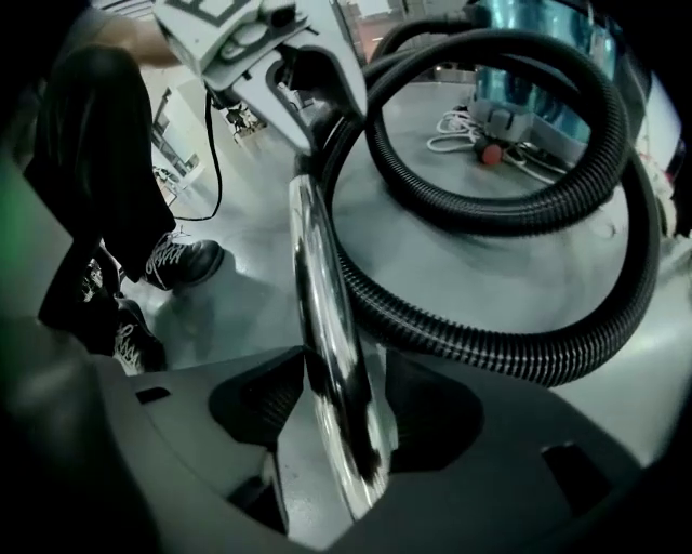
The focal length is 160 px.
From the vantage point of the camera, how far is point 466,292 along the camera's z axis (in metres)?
0.145

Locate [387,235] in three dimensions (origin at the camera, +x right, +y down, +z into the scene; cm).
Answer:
(6.2, -4.8, 21.1)

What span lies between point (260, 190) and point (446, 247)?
497 mm

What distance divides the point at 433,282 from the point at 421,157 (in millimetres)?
298

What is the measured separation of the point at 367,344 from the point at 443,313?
0.271ft

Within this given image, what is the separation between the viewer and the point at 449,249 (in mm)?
175

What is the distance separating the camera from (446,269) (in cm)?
16.4

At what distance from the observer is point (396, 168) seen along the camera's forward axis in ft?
0.655

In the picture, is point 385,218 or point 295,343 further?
point 385,218

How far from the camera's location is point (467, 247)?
0.551 feet

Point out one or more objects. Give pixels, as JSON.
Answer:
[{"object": "wand", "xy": [322, 292]}]

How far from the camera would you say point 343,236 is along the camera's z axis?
0.766 ft

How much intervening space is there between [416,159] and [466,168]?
10.4 cm

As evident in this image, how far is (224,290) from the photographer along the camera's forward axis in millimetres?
254

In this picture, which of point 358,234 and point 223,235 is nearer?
point 358,234

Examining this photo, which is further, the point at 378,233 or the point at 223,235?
the point at 223,235

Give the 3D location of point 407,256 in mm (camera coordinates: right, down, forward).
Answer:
(78, -17, 187)

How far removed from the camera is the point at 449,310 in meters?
0.143
